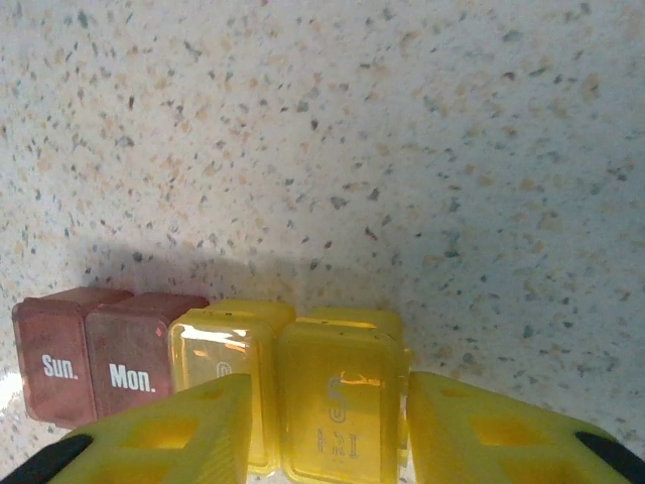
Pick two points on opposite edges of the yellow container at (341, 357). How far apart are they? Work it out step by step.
Actual size ~ 2.8 cm
Edges: (280, 395), (400, 395)
Size in the image = 400 - 280 = 120 px
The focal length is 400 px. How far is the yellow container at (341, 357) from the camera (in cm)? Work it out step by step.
Depth = focal length * actual size / size in the image = 400 * 2.8 / 120 = 9.3 cm
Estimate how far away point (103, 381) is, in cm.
11.2
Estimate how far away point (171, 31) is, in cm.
11.1
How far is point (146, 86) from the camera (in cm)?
11.7
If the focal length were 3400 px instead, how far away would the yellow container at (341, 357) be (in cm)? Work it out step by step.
Depth = focal length * actual size / size in the image = 3400 * 2.8 / 120 = 79.3 cm
